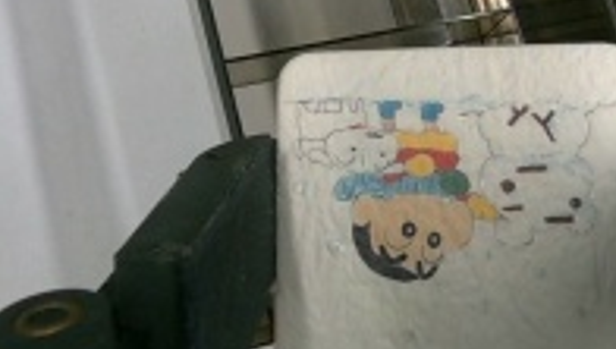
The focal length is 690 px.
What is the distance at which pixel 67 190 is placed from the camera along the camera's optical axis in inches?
8.08

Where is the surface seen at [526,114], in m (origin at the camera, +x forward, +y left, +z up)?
(0.089, -0.030, 0.008)

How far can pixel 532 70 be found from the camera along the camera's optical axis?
90 mm

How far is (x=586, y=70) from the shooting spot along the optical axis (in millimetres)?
89

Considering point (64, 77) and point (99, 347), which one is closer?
point (99, 347)

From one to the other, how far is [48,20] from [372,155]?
15.4 centimetres

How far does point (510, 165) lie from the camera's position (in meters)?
0.089

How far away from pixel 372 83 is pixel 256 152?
19mm

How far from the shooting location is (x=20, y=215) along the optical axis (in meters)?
0.202

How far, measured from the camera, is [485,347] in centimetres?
8.8

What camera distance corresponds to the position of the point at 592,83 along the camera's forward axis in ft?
0.290

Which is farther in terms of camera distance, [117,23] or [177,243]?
[117,23]

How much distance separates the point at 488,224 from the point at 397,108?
0.020 m

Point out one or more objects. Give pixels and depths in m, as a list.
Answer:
- coaster (482,297): 0.089 m

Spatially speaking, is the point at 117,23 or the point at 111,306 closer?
the point at 111,306

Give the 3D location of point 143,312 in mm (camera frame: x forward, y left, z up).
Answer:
(69, 15, -13)

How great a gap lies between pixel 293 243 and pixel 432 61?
1.23 inches

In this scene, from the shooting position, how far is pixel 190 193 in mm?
81
